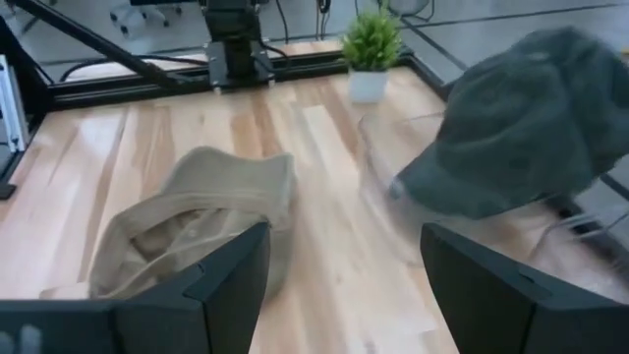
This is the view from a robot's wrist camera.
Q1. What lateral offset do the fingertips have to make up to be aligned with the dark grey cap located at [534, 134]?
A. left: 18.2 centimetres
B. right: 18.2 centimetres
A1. B.

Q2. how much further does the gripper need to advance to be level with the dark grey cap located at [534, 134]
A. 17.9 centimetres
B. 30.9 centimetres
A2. A.

